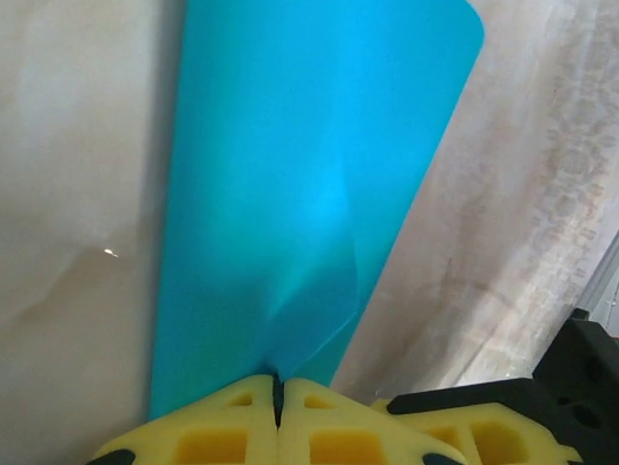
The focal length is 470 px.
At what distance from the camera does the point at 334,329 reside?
0.107 m

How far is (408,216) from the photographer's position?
127 mm

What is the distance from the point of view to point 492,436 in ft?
0.355

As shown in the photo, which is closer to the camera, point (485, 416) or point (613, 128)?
point (485, 416)

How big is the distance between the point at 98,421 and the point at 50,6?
0.188 feet

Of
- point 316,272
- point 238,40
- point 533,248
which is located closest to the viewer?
point 238,40

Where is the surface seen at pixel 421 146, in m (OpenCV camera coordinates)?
(0.028, -0.021, 0.118)

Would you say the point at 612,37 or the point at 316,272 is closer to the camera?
the point at 316,272

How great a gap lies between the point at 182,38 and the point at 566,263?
0.315m

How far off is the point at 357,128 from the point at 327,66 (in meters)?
0.016

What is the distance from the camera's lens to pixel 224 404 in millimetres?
77

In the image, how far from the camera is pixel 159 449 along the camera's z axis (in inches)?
2.46

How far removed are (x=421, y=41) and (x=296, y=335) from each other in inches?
2.73

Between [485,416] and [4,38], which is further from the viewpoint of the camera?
[485,416]

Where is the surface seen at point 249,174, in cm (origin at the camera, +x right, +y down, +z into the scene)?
(-1.0, -0.9, 7.4)

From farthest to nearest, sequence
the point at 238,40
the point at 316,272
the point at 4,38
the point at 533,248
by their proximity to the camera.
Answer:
the point at 533,248, the point at 316,272, the point at 238,40, the point at 4,38

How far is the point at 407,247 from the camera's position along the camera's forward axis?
0.132 m

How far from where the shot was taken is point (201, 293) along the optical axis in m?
0.073

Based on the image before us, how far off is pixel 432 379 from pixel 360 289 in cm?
8.3

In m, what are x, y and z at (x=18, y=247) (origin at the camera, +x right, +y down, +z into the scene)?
(-0.035, 0.002, 0.053)

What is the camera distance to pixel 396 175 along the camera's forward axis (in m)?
0.112

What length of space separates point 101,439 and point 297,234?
4.7 centimetres

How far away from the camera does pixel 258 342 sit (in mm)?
87
